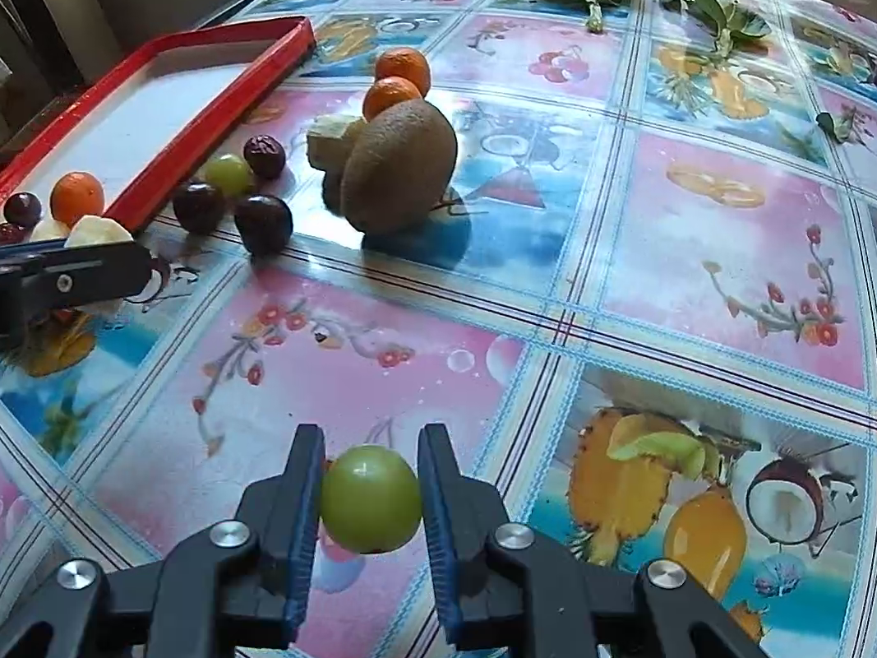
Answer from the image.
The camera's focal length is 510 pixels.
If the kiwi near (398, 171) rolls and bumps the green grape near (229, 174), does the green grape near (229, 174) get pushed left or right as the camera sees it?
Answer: Left.
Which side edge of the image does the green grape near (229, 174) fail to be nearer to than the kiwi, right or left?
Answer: Right.
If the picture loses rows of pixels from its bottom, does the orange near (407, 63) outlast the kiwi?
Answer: Yes.
